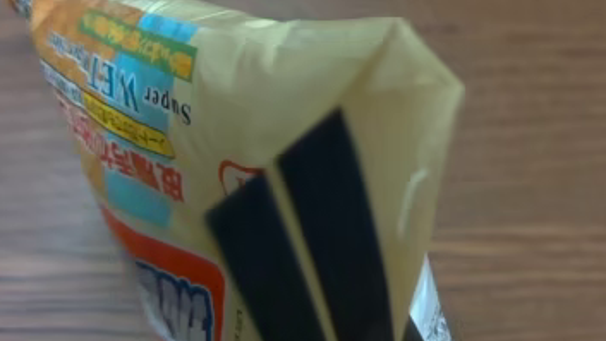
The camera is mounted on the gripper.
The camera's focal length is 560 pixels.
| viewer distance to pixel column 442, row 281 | 12 in |
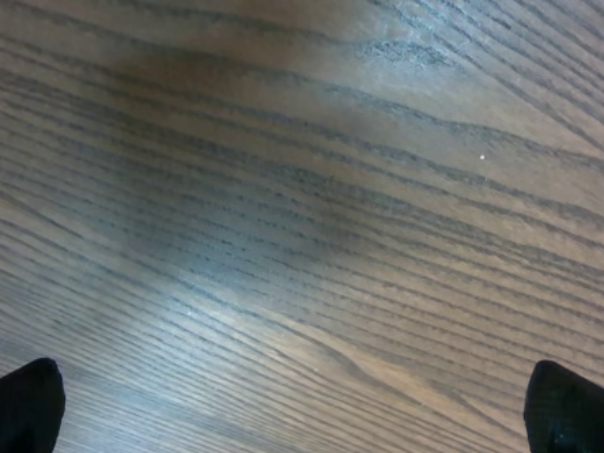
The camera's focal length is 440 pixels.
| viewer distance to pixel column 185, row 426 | 9 in |
